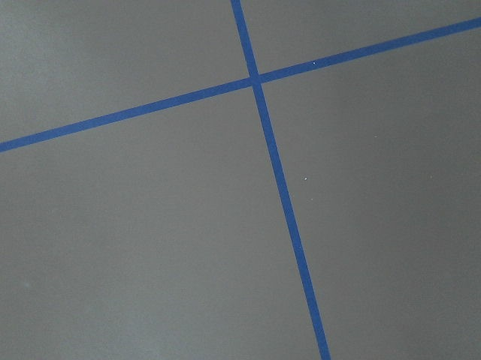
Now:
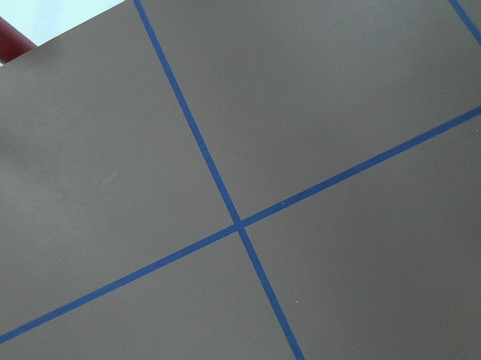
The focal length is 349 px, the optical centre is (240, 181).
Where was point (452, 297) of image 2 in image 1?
[475, 202]
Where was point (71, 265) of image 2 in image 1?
[39, 90]
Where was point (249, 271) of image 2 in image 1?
[257, 135]
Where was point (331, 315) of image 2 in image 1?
[339, 199]
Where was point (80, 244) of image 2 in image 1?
[52, 67]
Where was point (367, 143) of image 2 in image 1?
[429, 10]
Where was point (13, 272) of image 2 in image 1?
out of view
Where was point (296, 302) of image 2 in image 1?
[304, 179]
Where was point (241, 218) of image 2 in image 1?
[260, 72]
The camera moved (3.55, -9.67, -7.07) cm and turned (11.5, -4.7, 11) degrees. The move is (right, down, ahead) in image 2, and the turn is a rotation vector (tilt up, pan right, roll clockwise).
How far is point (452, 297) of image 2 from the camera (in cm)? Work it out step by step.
In image 1: (475, 202)
Lens distortion: small
Corrected for the turn = (475, 202) rotated by (-11.5, 4.7, -11) degrees = (531, 224)
Shift in x = 531 - 452 = 79 px
Pixels from centre = 531 - 240 = 291 px
Depth = (focal length * move right - pixels from centre * move ahead) / shift = (349 * 3.55 - 291 * (-7.07)) / 79 = (1238.95 - (-2057.37)) / 79 = 3296.32 / 79 = 41.7 cm
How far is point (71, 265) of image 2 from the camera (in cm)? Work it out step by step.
In image 1: (39, 90)
Lens distortion: small
Corrected for the turn = (39, 90) rotated by (-11.5, 4.7, -11) degrees = (73, 198)
Shift in y = 198 - 265 = -67 px
Pixels from centre = 198 - 181 = 17 px
Depth = (focal length * move down - pixels from centre * move ahead) / shift = (349 * (-9.67) - 17 * (-7.07)) / (-67) = (-3374.83 - (-120.19)) / (-67) = -3254.64 / (-67) = 48.6 cm
